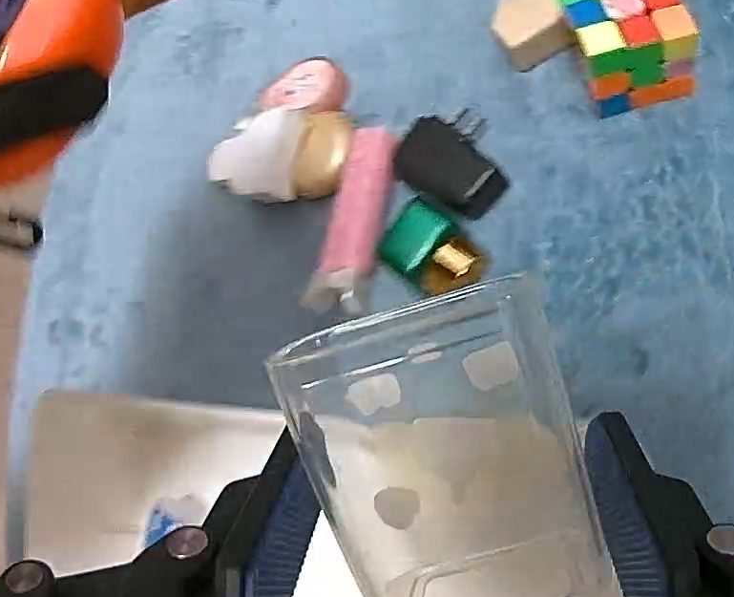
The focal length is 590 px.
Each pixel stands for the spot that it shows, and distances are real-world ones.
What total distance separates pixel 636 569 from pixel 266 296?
0.941 feet

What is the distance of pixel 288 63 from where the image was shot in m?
0.390

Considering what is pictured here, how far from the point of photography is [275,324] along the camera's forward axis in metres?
0.334

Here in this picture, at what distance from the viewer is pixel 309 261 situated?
334mm

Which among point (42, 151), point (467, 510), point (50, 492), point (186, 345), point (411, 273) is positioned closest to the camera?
point (467, 510)

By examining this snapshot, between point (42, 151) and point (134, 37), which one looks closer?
point (42, 151)

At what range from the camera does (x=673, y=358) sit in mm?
230

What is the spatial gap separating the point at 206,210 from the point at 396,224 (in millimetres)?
169

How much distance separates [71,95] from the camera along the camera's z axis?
0.128 metres

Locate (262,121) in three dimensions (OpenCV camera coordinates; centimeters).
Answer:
(-6.5, -10.4, 33.8)

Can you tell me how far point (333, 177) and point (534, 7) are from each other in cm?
14.7

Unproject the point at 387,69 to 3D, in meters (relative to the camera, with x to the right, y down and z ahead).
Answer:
(0.010, -0.142, 0.347)

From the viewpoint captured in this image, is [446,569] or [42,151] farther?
[42,151]

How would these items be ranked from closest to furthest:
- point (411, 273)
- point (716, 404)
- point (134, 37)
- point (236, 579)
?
point (236, 579) → point (716, 404) → point (411, 273) → point (134, 37)

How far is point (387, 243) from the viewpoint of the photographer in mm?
272

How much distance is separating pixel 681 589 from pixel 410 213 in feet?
0.727

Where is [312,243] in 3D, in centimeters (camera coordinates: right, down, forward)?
(-3.1, -3.1, 33.7)

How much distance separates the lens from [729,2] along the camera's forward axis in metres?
0.252

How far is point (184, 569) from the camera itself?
0.244ft

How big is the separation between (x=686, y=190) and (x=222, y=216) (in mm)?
278

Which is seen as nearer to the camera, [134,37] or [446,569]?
[446,569]

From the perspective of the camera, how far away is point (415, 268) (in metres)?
0.267

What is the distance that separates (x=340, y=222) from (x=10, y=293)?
6.115ft
